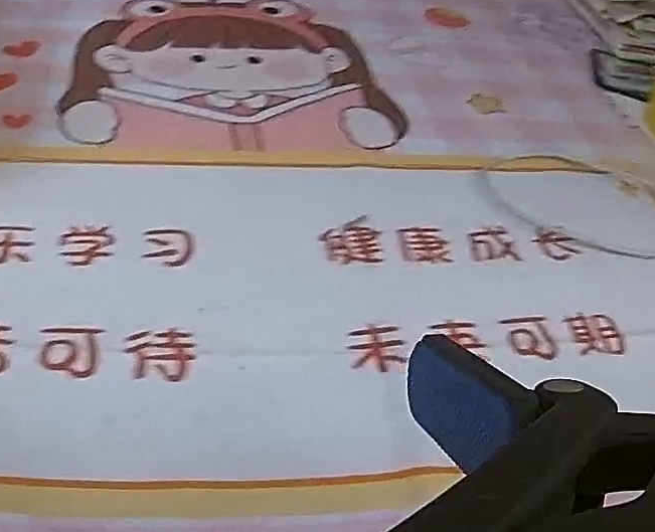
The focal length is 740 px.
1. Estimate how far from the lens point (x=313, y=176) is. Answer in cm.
38.6 cm.
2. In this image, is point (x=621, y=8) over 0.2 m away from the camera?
Yes.
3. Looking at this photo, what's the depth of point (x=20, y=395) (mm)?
257 mm.
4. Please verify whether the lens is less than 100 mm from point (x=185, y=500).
No.
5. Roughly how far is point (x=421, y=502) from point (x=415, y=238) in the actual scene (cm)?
14.3 cm.
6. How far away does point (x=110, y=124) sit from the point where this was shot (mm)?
394 mm.
